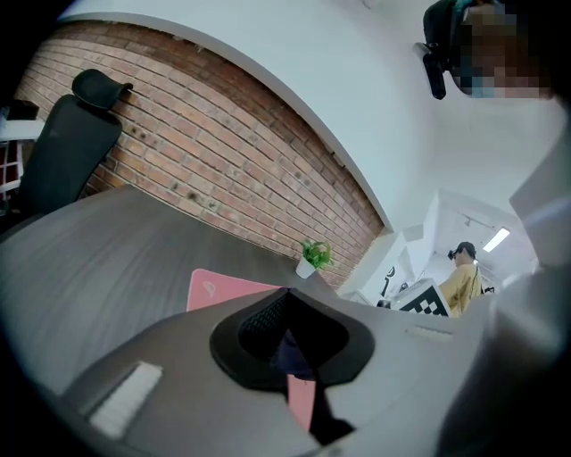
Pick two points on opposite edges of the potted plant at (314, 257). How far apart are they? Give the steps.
Physical span ≈ 16.1 cm
Endpoints: (313, 272), (317, 241)
Span in pixels = √((317 - 313)² + (272 - 241)²) = 31 px
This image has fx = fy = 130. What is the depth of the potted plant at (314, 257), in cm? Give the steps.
Distance from the camera = focal length · physical span / span in pixels = 130 · 16.1 / 31 = 67.5 cm
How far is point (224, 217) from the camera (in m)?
0.614
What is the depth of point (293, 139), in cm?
60.3
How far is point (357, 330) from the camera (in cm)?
4.9
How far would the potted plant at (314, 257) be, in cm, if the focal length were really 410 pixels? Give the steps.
Distance from the camera = focal length · physical span / span in pixels = 410 · 16.1 / 31 = 212.9 cm
